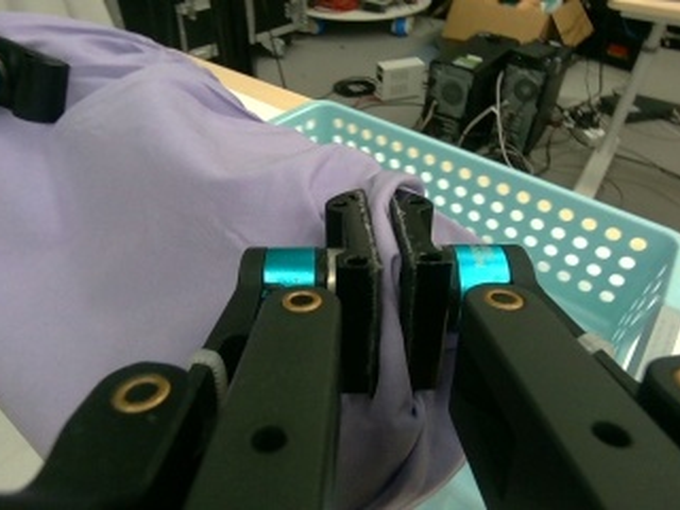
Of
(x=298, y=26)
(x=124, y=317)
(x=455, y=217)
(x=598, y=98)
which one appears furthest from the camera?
(x=298, y=26)

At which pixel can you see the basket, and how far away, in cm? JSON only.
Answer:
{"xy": [568, 245], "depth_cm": 31.0}

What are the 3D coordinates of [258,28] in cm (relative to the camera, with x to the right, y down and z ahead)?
(-40.4, -111.6, 226.4)

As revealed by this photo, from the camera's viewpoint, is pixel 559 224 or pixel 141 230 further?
pixel 559 224

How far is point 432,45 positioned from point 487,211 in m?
2.551

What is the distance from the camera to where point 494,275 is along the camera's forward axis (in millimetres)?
88

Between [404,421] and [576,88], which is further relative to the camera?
[576,88]

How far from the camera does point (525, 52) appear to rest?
156.6 centimetres

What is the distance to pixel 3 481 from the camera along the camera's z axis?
24.8 centimetres

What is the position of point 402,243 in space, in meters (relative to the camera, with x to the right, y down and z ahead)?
(0.012, -0.002, 0.092)

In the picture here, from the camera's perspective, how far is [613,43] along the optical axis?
7.599 feet

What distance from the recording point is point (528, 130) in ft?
5.328

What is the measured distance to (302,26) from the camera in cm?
259.8

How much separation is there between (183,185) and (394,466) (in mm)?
90

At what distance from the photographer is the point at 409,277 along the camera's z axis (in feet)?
0.282

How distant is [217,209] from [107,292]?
0.042m

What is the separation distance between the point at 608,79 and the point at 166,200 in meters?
2.593

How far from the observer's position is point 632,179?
1.604 m

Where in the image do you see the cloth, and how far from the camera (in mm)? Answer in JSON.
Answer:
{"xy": [100, 213], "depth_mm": 139}
